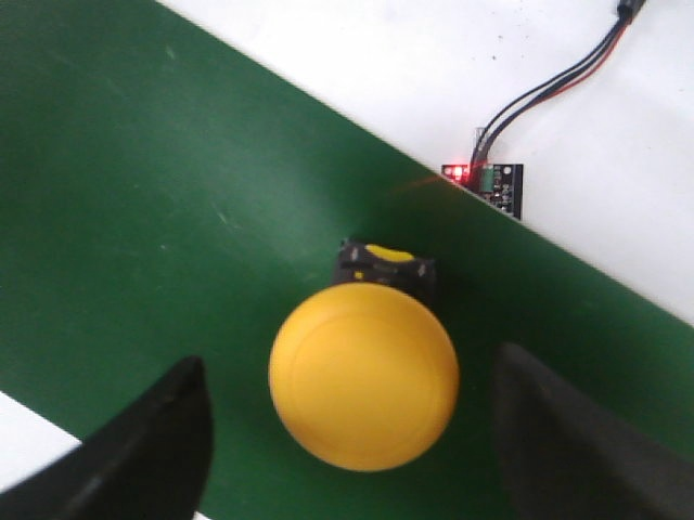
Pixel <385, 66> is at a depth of 230mm.
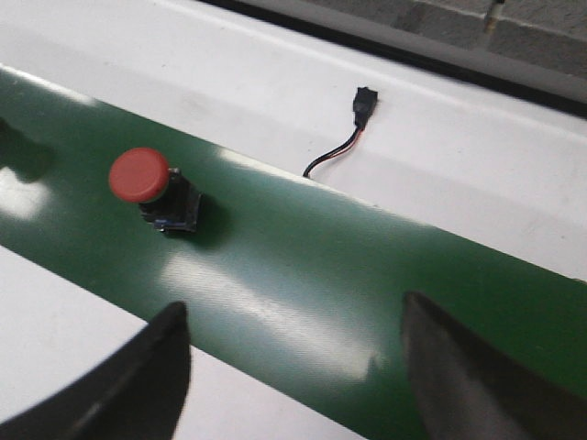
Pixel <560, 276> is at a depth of 290mm.
